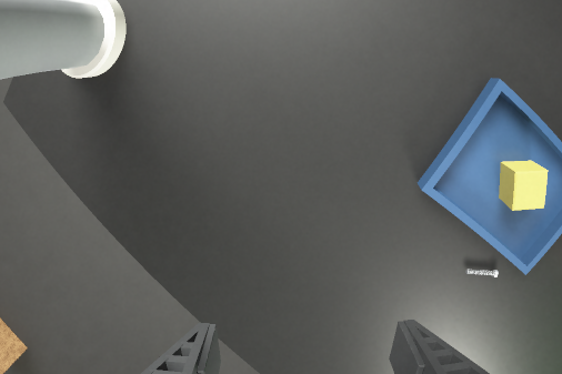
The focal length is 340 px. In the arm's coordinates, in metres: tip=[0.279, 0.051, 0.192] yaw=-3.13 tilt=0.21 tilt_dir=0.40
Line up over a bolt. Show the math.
Bolt: pixel (482, 272)
Where the gripper would land: (334, 174)
Offset right in the picture ~ 0.157 m
Offset up in the picture ~ -0.084 m
Picture right, in the arm's axes = (cos(yaw), sin(yaw)) = (cos(-3.13), sin(-3.13)) = (-1.000, -0.012)
Picture up, in the arm's axes = (-sin(yaw), cos(yaw)) = (0.012, -1.000)
Move = offset right * picture right + offset up * picture up = 0.157 * (-1.000, -0.012) + (-0.084) * (0.012, -1.000) = (-0.158, 0.082) m
Target = tip + move = (0.279, 0.051) + (-0.158, 0.082) = (0.121, 0.133) m
Length of the move = sqrt((-0.158)**2 + 0.082**2) = 0.178 m
Lined up before the move (within 0.02 m)? 0.178 >= 0.02, so no
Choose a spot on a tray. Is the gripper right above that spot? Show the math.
Tray: pixel (481, 175)
Where the gripper would land: (334, 174)
Offset right in the picture ~ 0.132 m
Offset up in the picture ~ 0.011 m
Picture right, in the arm's axes = (cos(yaw), sin(yaw)) = (cos(-3.13), sin(-3.13)) = (-1.000, -0.012)
Picture up, in the arm's axes = (-sin(yaw), cos(yaw)) = (0.012, -1.000)
Move = offset right * picture right + offset up * picture up = 0.132 * (-1.000, -0.012) + 0.011 * (0.012, -1.000) = (-0.132, -0.013) m
Target = tip + move = (0.279, 0.051) + (-0.132, -0.013) = (0.147, 0.038) m
Length of the move = sqrt((-0.132)**2 + (-0.013)**2) = 0.133 m
Lined up (within 0.02 m)? 0.133 >= 0.02, so no
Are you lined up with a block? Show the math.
Block: pixel (522, 184)
Where the gripper would land: (334, 174)
Offset right in the picture ~ 0.157 m
Offset up in the picture ~ 0.017 m (measured in the arm's xy plane; from this camera angle, the point appears below the landing spot)
Picture right, in the arm's axes = (cos(yaw), sin(yaw)) = (cos(-3.13), sin(-3.13)) = (-1.000, -0.012)
Picture up, in the arm's axes = (-sin(yaw), cos(yaw)) = (0.012, -1.000)
Move = offset right * picture right + offset up * picture up = 0.157 * (-1.000, -0.012) + 0.017 * (0.012, -1.000) = (-0.157, -0.019) m
Target = tip + move = (0.279, 0.051) + (-0.157, -0.019) = (0.122, 0.032) m
Length of the move = sqrt((-0.157)**2 + (-0.019)**2) = 0.158 m
Lined up (within 0.02 m)? 0.158 >= 0.02, so no
